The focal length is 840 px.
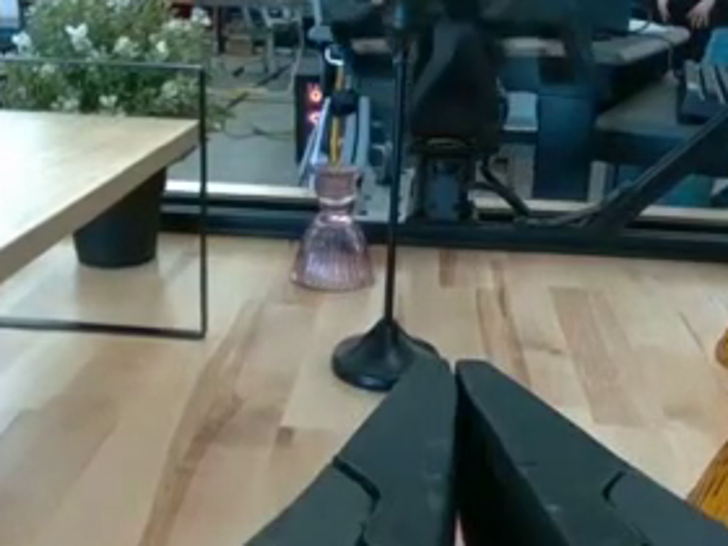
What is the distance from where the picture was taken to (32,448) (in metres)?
0.370

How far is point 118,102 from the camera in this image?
63.8cm

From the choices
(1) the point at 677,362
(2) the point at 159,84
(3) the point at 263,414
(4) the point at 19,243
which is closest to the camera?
(4) the point at 19,243

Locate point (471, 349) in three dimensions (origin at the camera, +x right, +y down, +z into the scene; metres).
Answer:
(0.059, 0.041, 0.455)

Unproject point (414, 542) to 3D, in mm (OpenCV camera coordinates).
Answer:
(4, 19, 61)

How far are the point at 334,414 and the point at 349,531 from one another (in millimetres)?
338

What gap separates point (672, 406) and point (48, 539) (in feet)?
0.928

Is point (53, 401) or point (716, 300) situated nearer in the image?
point (53, 401)

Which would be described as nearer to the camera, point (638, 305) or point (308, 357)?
point (308, 357)

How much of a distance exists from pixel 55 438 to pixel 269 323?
0.138 m

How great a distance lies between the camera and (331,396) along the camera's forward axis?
1.350 ft

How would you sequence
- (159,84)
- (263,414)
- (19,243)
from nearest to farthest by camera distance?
1. (19,243)
2. (263,414)
3. (159,84)

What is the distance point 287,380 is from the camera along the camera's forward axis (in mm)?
423

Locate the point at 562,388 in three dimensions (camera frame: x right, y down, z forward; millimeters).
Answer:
(100, 58, 421)

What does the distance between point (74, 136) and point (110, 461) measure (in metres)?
0.204

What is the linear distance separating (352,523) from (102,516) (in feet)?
0.968

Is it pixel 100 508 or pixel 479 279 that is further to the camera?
pixel 479 279

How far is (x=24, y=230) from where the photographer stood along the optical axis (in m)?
0.335

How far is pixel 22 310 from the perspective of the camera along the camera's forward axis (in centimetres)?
48.4

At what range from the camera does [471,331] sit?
1.556 feet

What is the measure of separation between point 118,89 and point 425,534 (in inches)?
24.71

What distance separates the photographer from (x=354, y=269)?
0.539 m

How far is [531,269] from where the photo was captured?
550 millimetres
